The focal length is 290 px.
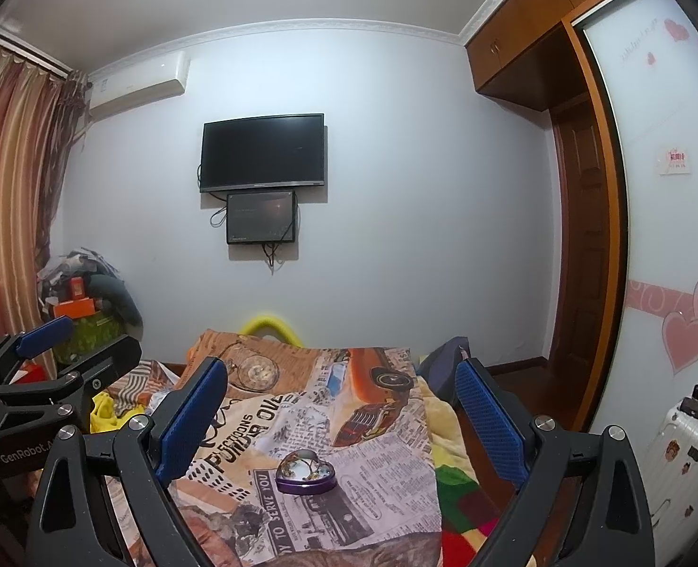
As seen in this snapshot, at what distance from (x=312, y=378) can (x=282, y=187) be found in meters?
1.069

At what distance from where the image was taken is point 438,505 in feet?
1.136

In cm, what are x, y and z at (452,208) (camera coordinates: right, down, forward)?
(64.1, -46.5, 169.6)

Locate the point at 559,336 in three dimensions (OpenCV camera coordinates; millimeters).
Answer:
(1588, 398, 1755)

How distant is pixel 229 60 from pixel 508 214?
2.152 metres

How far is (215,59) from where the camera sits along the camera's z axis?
1.390m

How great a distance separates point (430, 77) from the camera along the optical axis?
5.102ft

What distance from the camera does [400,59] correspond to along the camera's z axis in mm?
1519

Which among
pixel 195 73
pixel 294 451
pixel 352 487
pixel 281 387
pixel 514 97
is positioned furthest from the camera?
pixel 514 97

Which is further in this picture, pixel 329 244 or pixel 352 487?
pixel 329 244

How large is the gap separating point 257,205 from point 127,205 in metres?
0.963

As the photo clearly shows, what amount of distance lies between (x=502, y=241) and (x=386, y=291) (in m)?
0.876

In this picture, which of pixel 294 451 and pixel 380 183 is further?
pixel 380 183

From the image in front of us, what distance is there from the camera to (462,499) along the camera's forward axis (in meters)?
0.352

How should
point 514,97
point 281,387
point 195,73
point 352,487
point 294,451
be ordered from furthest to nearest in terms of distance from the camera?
point 514,97, point 195,73, point 281,387, point 294,451, point 352,487

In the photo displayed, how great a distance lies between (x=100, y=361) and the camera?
99mm

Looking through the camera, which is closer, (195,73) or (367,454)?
(367,454)

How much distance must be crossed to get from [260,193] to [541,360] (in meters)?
2.377

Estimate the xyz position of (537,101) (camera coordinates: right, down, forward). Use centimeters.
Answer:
(139.1, -131.9, 149.5)

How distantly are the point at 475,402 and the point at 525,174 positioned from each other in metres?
2.178

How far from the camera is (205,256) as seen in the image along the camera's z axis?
5.212ft

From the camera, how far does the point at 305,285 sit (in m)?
1.675

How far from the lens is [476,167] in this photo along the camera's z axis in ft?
5.493
